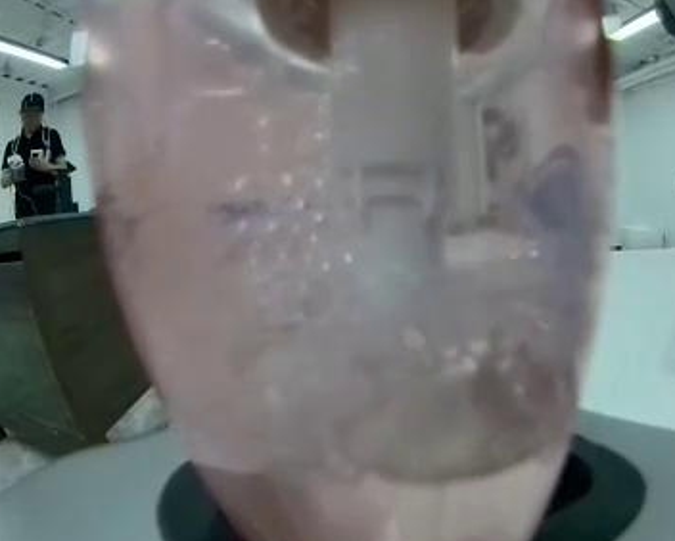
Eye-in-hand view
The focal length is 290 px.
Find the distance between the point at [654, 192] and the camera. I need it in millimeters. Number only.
2328
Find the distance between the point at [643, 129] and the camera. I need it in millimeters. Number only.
2288
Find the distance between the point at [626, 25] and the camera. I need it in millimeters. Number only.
1315
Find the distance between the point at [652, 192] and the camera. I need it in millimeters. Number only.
2361
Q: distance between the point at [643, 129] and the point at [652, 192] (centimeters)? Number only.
91.7
